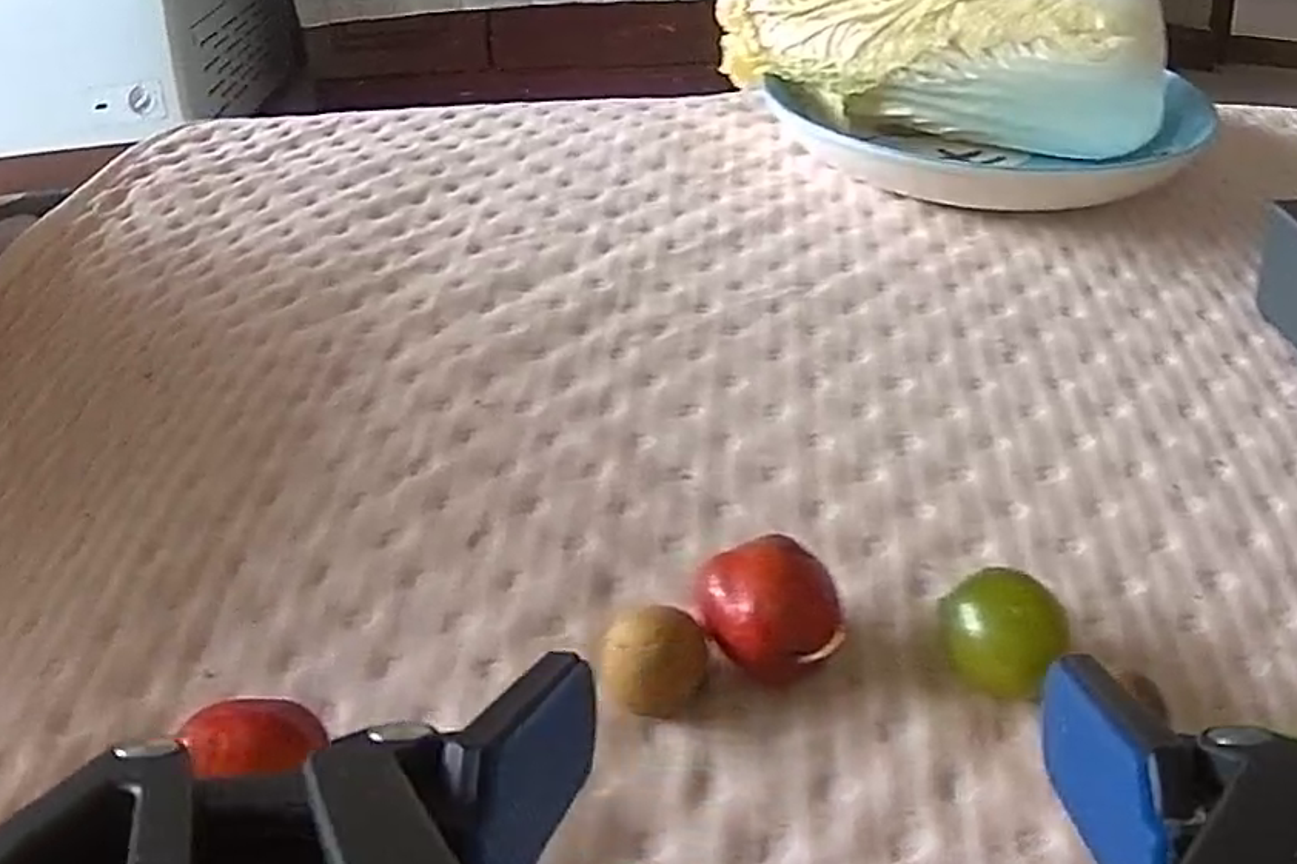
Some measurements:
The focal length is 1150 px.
Prompt: 0.01 metres: is the red fruit seen at 767,601 wider than that?
Response: Yes

Prompt: How far back from the lens is the green fruit seen at 1008,629, in meters?
Response: About 0.239 metres

Prompt: Where along the depth axis is the red fruit seen at 767,601, counting from the camera, in meters?
Response: About 0.239 metres

